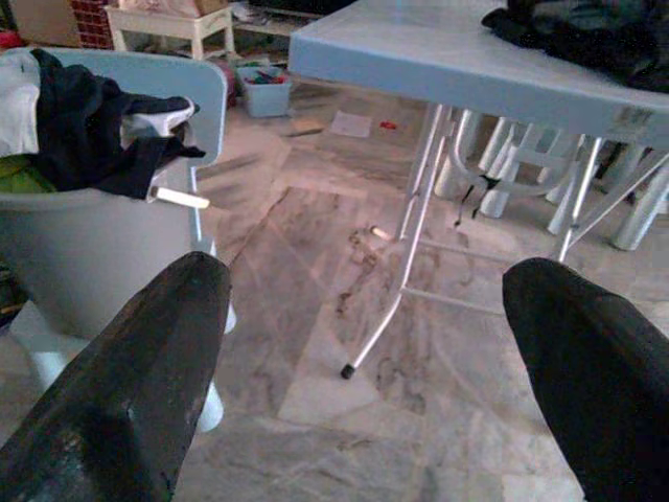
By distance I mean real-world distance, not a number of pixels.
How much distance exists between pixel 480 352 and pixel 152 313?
1133 millimetres

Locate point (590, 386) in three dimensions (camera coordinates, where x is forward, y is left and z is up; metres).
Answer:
(0.071, -0.043, -0.023)

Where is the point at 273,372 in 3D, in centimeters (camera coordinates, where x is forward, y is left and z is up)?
(99.5, 14.3, -29.6)

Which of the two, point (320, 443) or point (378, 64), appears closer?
point (378, 64)

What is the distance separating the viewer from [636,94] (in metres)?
0.443

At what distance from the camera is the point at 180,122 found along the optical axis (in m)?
0.604

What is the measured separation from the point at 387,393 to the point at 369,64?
2.461 feet

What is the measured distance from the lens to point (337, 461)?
0.856 m

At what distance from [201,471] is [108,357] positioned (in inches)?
35.33

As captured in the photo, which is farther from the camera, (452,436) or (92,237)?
(452,436)

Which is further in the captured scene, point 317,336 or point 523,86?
point 317,336

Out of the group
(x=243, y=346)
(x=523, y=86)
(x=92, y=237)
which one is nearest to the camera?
(x=523, y=86)

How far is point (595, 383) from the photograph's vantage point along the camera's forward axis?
0.228 feet

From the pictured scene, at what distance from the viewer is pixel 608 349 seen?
0.217 ft

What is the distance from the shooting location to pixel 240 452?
0.854 metres

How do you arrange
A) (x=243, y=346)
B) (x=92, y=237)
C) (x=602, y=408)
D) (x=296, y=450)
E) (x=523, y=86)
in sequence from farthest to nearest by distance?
(x=243, y=346)
(x=296, y=450)
(x=92, y=237)
(x=523, y=86)
(x=602, y=408)

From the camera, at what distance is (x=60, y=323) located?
0.632m

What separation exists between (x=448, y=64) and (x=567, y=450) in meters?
0.443

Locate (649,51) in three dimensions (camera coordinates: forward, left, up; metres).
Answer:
(0.460, -0.341, 0.210)

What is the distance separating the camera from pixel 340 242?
1396 mm

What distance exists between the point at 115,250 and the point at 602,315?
22.90 inches

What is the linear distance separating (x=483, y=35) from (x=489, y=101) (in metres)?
0.189

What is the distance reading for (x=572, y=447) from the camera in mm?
76
